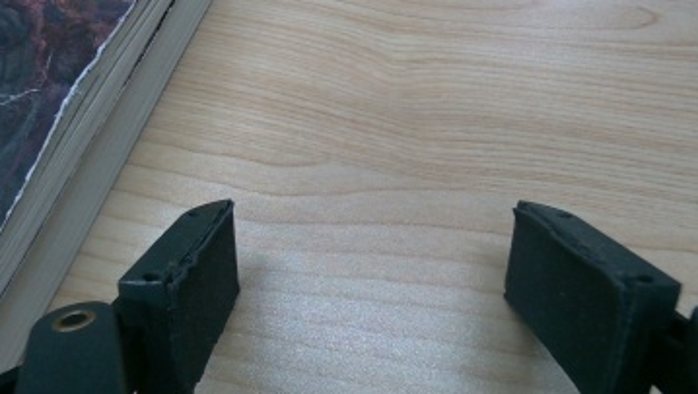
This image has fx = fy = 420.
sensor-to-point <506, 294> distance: 10.5 centimeters.
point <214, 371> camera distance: 9.5 centimeters.
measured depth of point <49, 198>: 9.3 centimeters.
